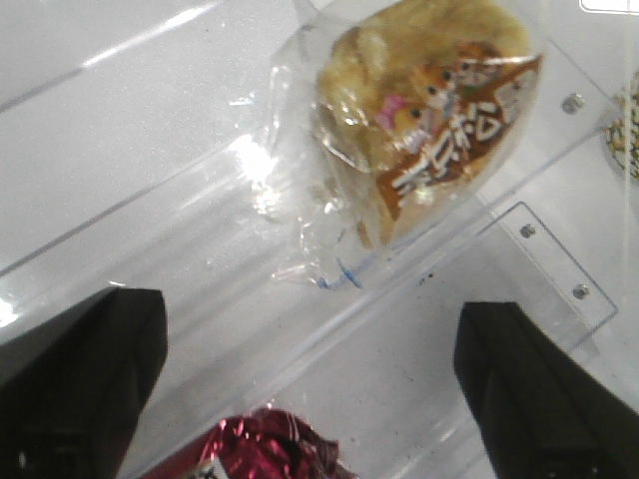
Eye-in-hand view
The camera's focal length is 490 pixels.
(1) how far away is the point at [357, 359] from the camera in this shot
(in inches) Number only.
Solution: 11.1
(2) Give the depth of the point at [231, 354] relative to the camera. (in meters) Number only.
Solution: 0.276
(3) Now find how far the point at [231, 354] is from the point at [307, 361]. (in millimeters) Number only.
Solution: 43
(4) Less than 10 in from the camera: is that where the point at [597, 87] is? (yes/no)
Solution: No.
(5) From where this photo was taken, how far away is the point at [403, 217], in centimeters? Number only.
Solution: 14.2
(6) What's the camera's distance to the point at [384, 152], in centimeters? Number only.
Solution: 13.0
